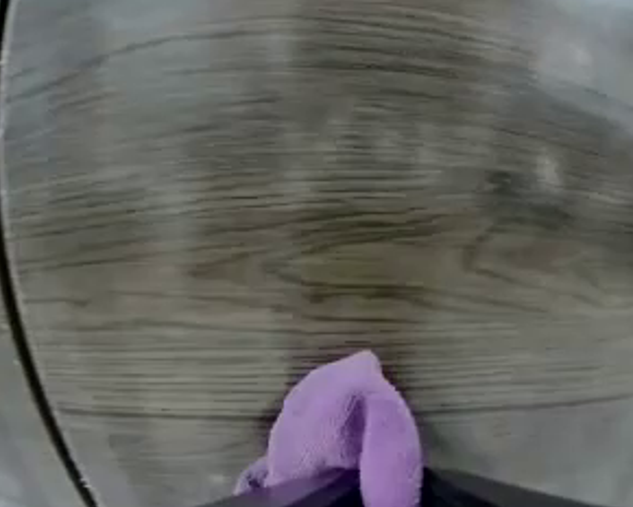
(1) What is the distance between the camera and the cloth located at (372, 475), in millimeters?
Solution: About 77 mm.
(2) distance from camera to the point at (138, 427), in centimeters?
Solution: About 12.1 cm.
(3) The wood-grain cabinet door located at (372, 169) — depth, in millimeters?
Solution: About 103 mm.
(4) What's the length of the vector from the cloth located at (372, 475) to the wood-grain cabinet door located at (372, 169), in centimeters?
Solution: About 9.1 cm.
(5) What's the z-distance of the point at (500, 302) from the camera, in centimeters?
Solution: About 10.7 cm.
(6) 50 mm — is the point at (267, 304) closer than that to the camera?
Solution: Nope.
